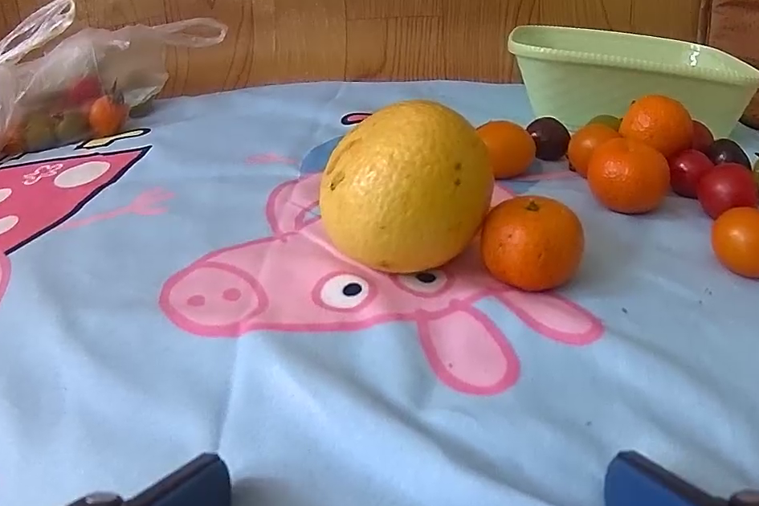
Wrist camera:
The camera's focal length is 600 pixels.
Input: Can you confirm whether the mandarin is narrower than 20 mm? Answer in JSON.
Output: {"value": false}
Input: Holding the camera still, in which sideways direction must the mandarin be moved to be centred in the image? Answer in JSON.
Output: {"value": "left"}
